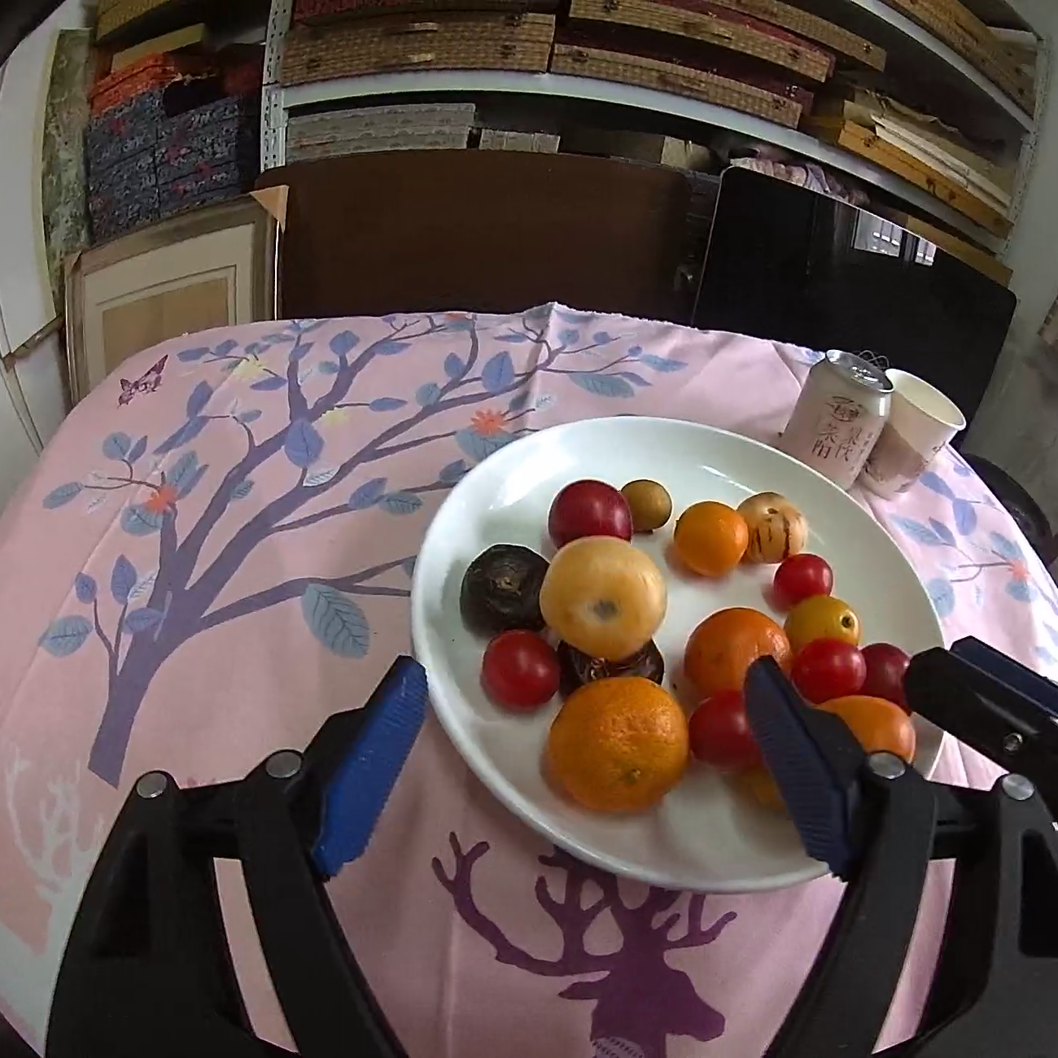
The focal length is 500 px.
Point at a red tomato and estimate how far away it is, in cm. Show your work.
Location: (521, 670)
Edge pixels: (481, 667), (560, 676)
Apparent size = sqrt((560 - 481)^2 + (676 - 667)^2) = 80 px
Actual size: about 2.9 cm
Depth = focal length * actual size / apparent size = 500 * 2.9 / 80 = 18.1 cm
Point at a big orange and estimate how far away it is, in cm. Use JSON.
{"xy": [618, 745], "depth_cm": 13.9}
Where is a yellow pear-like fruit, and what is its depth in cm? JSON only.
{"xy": [604, 599], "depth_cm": 16.0}
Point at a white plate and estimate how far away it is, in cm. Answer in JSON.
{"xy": [754, 456], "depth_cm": 29.6}
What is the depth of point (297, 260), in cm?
77.5
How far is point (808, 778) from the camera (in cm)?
7.8
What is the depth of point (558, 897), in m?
0.14
